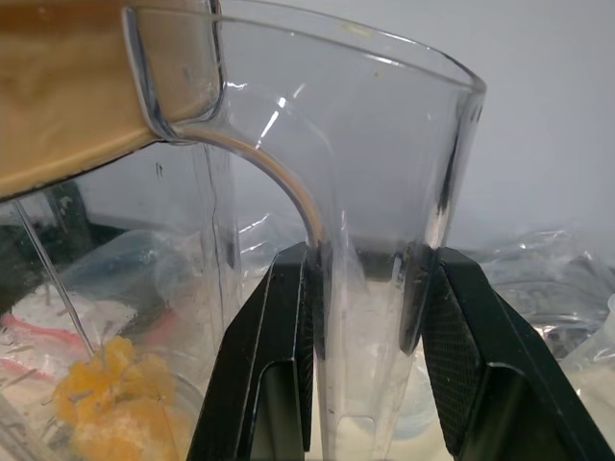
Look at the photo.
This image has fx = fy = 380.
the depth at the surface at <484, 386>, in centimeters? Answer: About 5.9 centimeters
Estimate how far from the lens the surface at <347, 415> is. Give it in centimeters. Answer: About 10.5 centimeters
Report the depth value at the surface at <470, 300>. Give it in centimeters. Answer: About 6.8 centimeters
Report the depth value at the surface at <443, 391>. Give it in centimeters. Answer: About 7.3 centimeters
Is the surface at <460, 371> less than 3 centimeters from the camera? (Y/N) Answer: N
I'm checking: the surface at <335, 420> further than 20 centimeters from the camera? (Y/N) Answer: N
